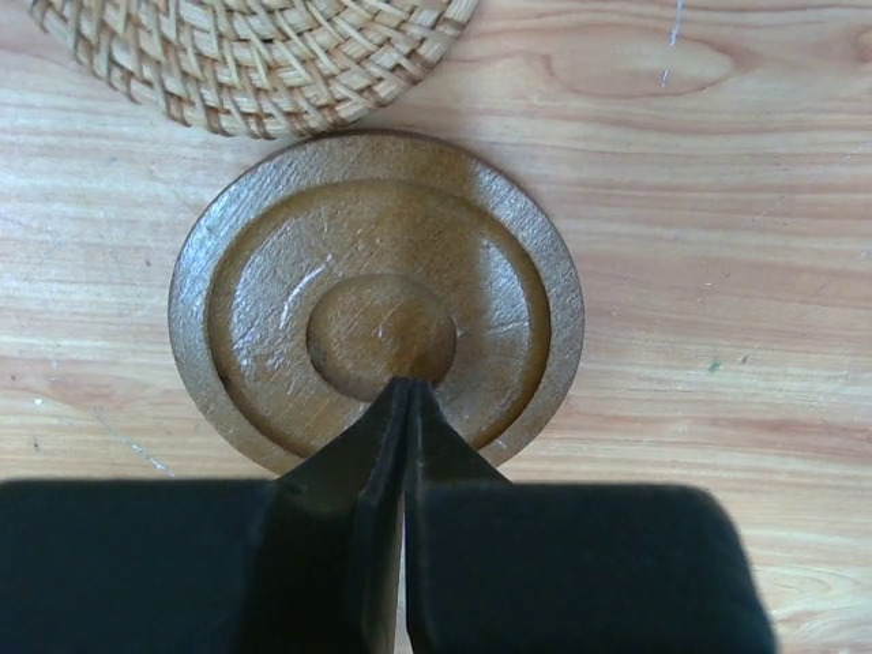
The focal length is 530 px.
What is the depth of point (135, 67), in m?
0.115
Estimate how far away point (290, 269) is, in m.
0.136
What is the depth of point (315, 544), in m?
0.044
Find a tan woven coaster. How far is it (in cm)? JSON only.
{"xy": [262, 68], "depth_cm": 11.7}
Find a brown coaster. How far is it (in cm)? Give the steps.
Pixel: (361, 259)
Opposite edges: (170, 308), (581, 292)
Apparent size = √((581 − 170)² + (308 − 292)²) = 411 px
Physical size ≈ 10.9 cm
Depth = focal length × physical size ÷ apparent size = 530 × 10.9 ÷ 411 = 14.1 cm
